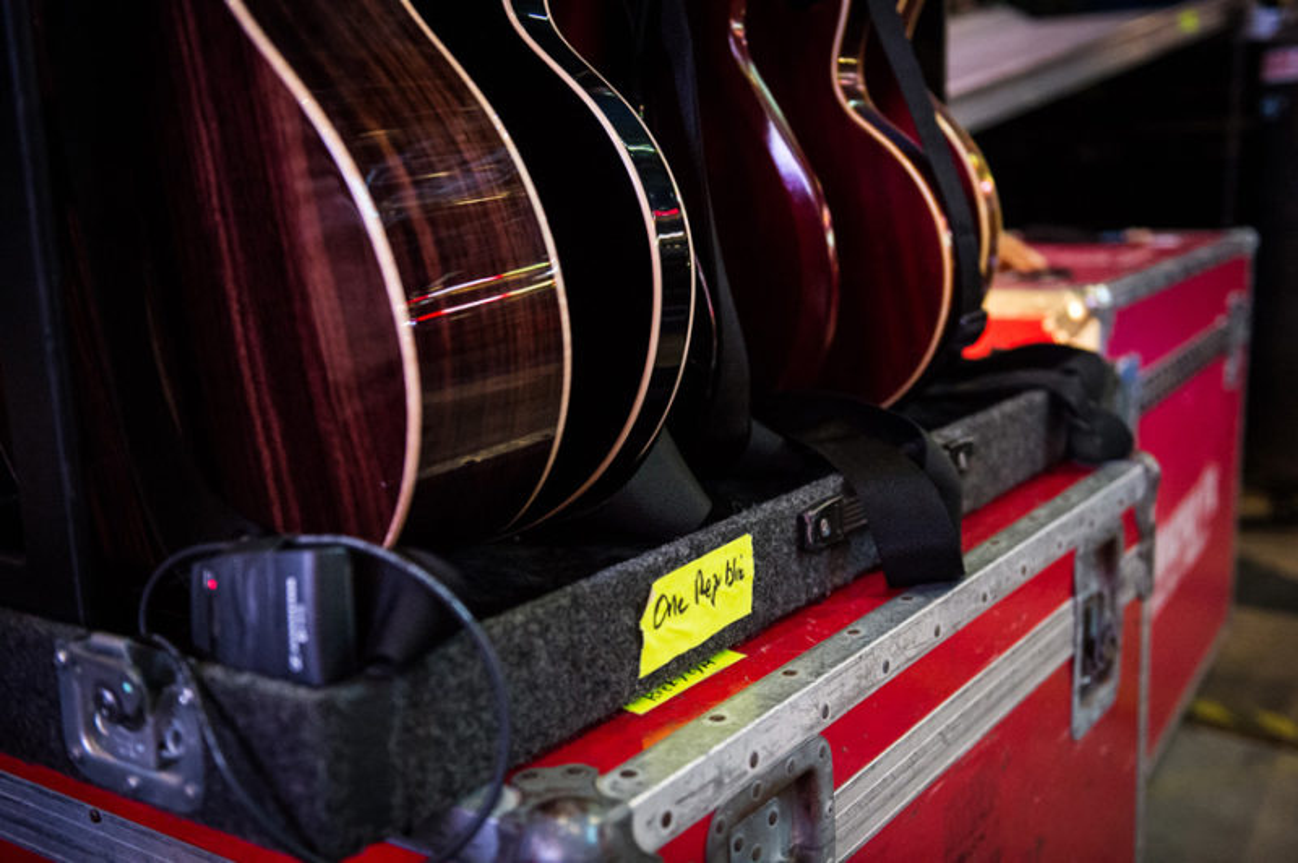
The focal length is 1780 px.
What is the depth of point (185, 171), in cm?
92.0
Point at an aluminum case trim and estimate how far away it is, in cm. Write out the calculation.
Pixel: (862, 661)
Edges: (623, 816), (1154, 471)
Size in the image = sqrt((1154 - 623)^2 + (816 - 471)^2) = 633 px
Real size: about 36.4 cm
Depth = focal length * real size / size in the image = 1780 * 36.4 / 633 = 102.4 cm
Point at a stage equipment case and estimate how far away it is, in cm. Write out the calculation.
Pixel: (1164, 409)
Edges: (1130, 234), (1164, 745)
Size in the image = sqrt((1164 - 1130)^2 + (745 - 234)^2) = 512 px
Real size: about 62.0 cm
Depth = focal length * real size / size in the image = 1780 * 62.0 / 512 = 215.5 cm
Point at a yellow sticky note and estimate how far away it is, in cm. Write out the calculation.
Pixel: (696, 602)
Edges: (640, 657), (752, 549)
Size in the image = sqrt((752 - 640)^2 + (657 - 549)^2) = 156 px
Real size: about 8.7 cm
Depth = focal length * real size / size in the image = 1780 * 8.7 / 156 = 99.3 cm
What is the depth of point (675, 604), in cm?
98.4
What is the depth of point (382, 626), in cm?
85.0
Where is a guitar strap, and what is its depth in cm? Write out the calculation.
Pixel: (1045, 373)
Edges: (933, 382), (1130, 429)
Size in the image = sqrt((1130 - 933)^2 + (429 - 382)^2) = 203 px
Real size: about 15.7 cm
Depth = focal length * real size / size in the image = 1780 * 15.7 / 203 = 137.7 cm
